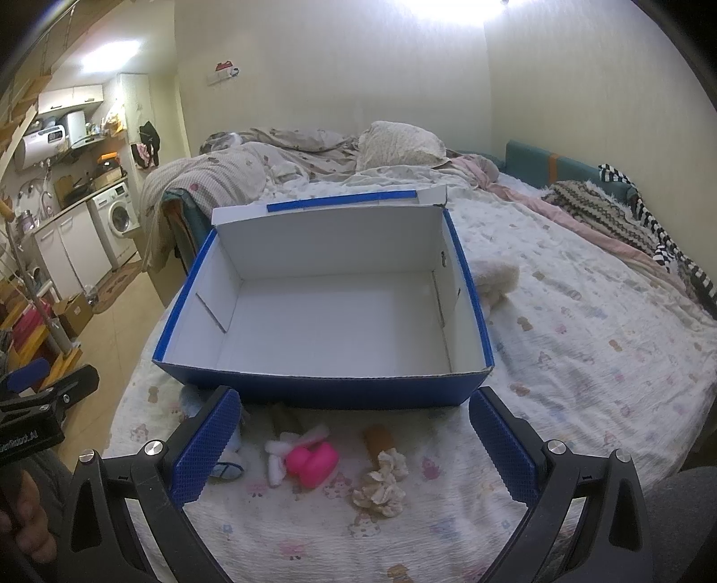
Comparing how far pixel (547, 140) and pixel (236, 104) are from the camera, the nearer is pixel (547, 140).
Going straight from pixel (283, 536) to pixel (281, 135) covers 5.8 feet.
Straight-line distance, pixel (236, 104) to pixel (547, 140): 6.1 feet.
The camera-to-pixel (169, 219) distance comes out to 1.9 feet.
